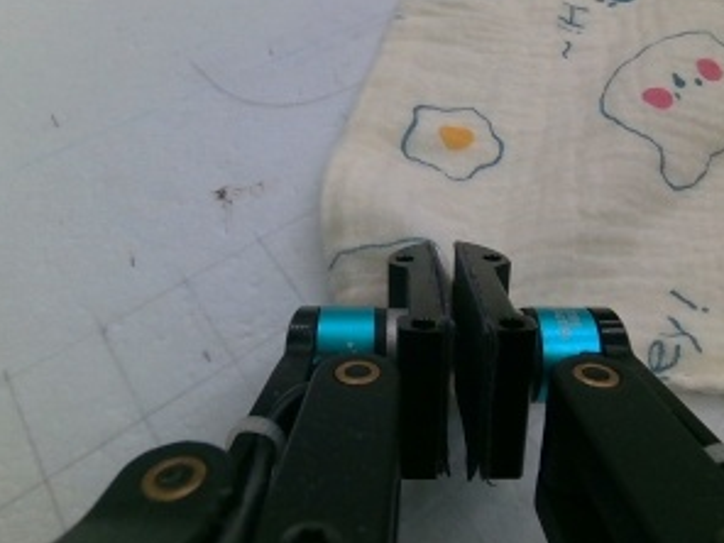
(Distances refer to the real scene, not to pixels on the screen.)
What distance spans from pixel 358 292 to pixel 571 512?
0.055 m

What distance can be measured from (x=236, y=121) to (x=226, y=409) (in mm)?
84

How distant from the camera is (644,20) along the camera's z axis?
180mm

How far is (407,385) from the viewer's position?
78 millimetres

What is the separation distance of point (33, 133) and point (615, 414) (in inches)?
6.36

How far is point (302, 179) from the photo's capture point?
143 mm

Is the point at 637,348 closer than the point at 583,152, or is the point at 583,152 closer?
the point at 637,348

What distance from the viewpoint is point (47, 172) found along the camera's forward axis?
0.474 ft

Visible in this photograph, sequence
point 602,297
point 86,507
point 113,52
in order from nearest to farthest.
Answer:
1. point 86,507
2. point 602,297
3. point 113,52

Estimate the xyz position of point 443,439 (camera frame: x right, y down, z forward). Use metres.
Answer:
(0.013, 0.026, 0.081)

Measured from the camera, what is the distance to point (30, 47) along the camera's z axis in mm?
172

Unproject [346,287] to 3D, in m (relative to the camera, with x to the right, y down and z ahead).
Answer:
(-0.003, 0.003, 0.110)

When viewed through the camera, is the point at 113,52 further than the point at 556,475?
Yes

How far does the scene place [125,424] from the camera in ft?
0.360

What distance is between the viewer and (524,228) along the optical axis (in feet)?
0.439

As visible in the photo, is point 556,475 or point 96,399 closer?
point 556,475

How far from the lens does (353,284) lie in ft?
0.358

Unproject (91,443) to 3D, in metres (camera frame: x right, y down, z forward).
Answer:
(-0.053, 0.034, 0.108)

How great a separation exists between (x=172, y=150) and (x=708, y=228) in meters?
0.145

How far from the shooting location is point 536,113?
0.512 ft

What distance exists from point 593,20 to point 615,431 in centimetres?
17.0

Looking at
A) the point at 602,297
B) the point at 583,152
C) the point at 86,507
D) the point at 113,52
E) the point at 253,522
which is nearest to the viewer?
the point at 253,522

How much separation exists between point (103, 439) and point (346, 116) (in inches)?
4.05
